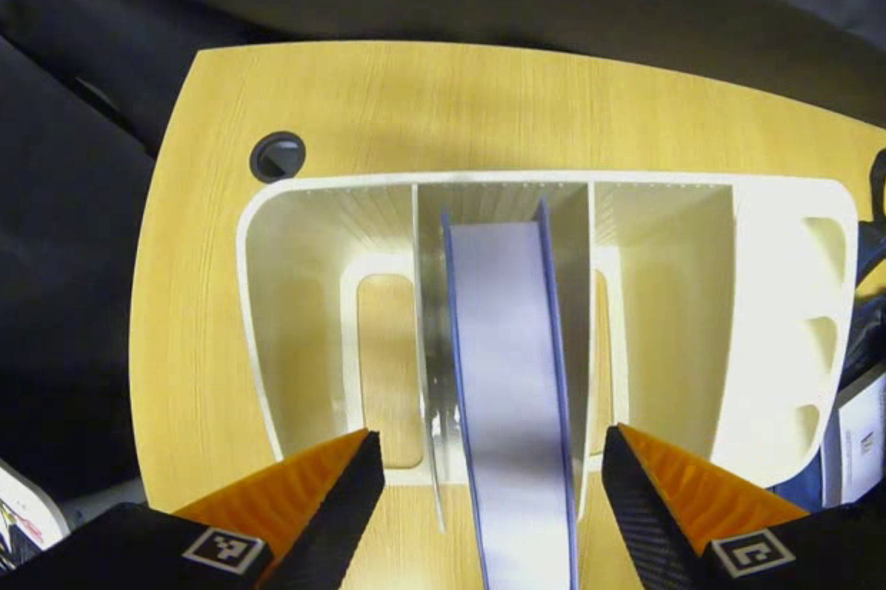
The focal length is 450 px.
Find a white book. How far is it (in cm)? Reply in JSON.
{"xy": [502, 275], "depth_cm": 13.7}
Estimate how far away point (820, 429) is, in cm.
23.6
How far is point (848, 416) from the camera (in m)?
0.345
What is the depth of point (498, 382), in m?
0.130
